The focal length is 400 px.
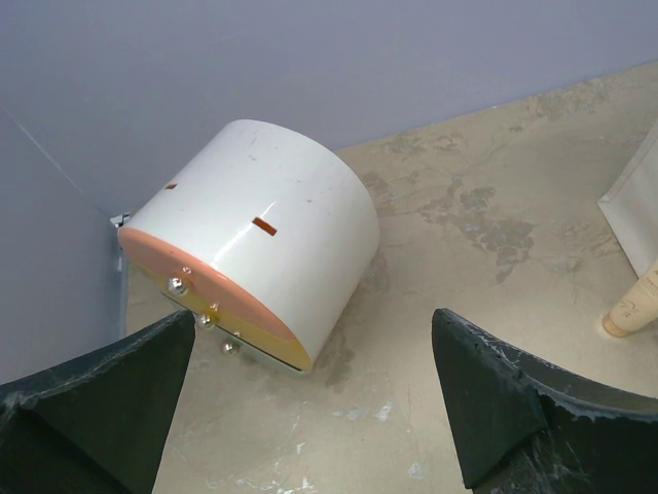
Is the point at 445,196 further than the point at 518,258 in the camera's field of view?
Yes

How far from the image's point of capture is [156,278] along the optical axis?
414 mm

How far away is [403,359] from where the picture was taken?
0.508 m

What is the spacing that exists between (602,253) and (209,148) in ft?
1.754

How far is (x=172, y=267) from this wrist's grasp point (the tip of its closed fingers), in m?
0.243

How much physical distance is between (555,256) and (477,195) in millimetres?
149

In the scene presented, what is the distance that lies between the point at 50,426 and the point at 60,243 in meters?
0.578

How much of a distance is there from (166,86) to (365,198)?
0.360m

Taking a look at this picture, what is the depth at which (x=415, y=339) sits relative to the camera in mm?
521

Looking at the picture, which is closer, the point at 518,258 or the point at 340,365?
the point at 340,365

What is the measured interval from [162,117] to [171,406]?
0.575 meters

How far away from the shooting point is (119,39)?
50.4 cm

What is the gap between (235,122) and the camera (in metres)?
0.423

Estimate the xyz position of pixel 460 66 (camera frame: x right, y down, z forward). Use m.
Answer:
(0.211, -0.307, 0.664)

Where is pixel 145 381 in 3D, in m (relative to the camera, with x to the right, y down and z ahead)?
(-0.051, 0.036, 0.108)

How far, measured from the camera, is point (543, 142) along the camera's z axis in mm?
679

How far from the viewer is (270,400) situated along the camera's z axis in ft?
1.642

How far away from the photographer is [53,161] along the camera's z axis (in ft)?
1.974

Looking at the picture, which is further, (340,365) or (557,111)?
(557,111)

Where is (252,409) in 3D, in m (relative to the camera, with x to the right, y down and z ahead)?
(-0.102, 0.198, 0.498)

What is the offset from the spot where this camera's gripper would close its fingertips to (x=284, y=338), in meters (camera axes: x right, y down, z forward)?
(-0.037, 0.054, 0.210)

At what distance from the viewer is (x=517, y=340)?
1.651 feet

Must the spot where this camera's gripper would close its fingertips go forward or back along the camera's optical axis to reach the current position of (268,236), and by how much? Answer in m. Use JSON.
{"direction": "forward", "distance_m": 0.195}

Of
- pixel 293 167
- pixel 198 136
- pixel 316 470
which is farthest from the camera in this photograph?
pixel 198 136

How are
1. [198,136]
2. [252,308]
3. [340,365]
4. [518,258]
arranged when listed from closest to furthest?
[252,308] → [340,365] → [518,258] → [198,136]

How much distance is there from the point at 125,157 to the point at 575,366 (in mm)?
705

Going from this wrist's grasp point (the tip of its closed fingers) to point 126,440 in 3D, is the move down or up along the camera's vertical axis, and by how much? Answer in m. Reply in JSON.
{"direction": "down", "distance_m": 0.022}
